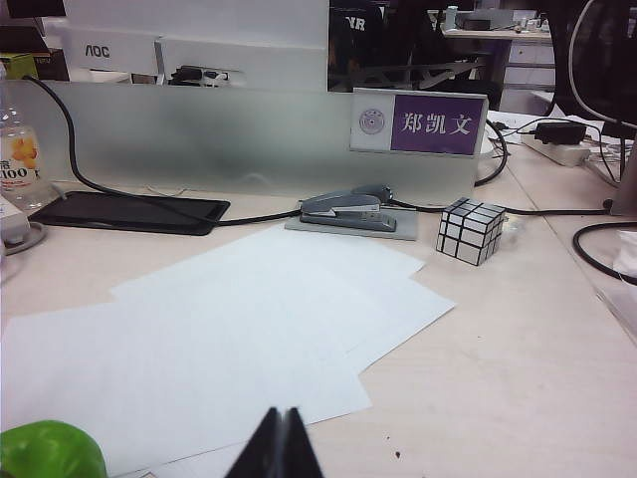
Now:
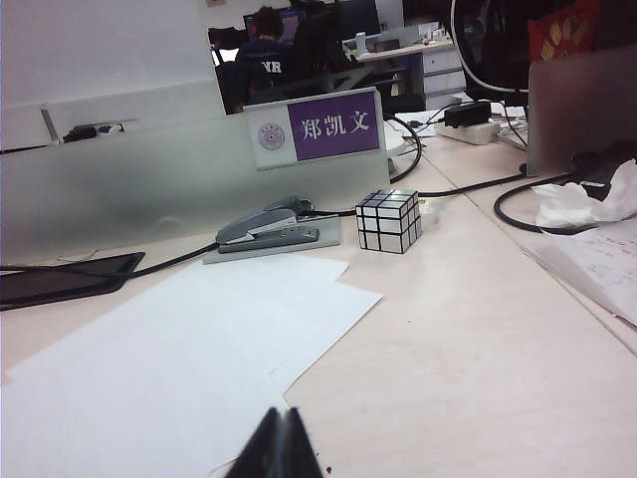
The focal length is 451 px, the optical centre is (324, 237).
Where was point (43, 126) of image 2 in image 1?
[153, 57]
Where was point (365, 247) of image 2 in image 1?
[441, 250]
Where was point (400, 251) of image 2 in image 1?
[475, 263]
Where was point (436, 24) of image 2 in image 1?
[533, 13]
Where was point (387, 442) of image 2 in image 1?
[452, 444]
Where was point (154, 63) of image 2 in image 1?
[272, 21]
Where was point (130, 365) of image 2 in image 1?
[221, 312]
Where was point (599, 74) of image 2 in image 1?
out of view
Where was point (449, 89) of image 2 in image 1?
[530, 84]
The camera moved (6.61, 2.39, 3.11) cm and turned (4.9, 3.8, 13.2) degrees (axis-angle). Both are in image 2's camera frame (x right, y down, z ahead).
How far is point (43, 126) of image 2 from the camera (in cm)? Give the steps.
In image 1: (153, 57)
Lens distortion: small
Without the rotation = (153, 57) rotated by (-4.9, -3.8, -13.2) degrees = (90, 142)
Parallax in x = 90 - 43 = 47 px
Pixels from centre = 90 - 324 = -234 px
Depth = (focal length · move right - pixels from centre · move ahead) / parallax = (451 · 6.61 - (-234) · 3.11) / 47 = (2981.11 - (-727.74)) / 47 = 3708.85 / 47 = 78.9 cm
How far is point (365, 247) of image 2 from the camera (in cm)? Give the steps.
In image 1: (441, 250)
Lens distortion: small
Without the rotation = (441, 250) rotated by (-4.9, -3.8, -13.2) degrees = (414, 265)
Parallax in x = 414 - 365 = 49 px
Pixels from centre = 414 - 324 = 90 px
Depth = (focal length · move right - pixels from centre · move ahead) / parallax = (451 · 6.61 - 90 · 3.11) / 49 = (2981.11 - 279.9) / 49 = 2701.21 / 49 = 55.1 cm
